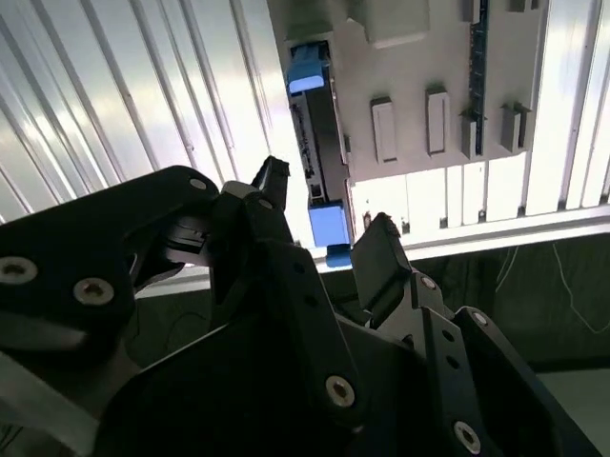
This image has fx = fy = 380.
Is point (375, 250) further back in the scene than point (467, 38)? True or false?

False

Point (375, 250) from point (379, 411), distance?

Somewhere around 7.9 cm.

Next: point (379, 411) or point (32, 207), which is closer to the camera?

It looks like point (379, 411) is nearer.

Where along the depth axis is point (96, 307), counting from the camera?

Point (96, 307) sits about 6.4 cm away.

Is point (94, 17) nearer to the point the photo was taken from than point (518, 305)? True or false?

True

How far does point (32, 207) sit from point (518, 305)?

I get 171.7 cm.

how far point (94, 17) from point (467, 38)

Roughly 30.6 cm.

